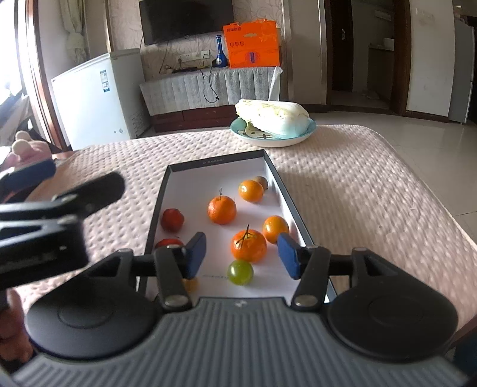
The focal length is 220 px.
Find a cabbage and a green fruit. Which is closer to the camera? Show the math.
Cabbage: at (271, 116), depth ≈ 46.5 cm
Green fruit: at (240, 272), depth ≈ 20.6 cm
Comparison: 20.6 < 46.5
Answer: green fruit
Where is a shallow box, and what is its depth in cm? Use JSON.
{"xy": [215, 162], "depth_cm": 37.9}
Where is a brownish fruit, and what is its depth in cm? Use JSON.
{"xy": [261, 182], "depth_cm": 33.3}
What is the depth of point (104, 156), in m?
0.55
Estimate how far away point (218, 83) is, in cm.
165.0
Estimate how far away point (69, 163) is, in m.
0.55
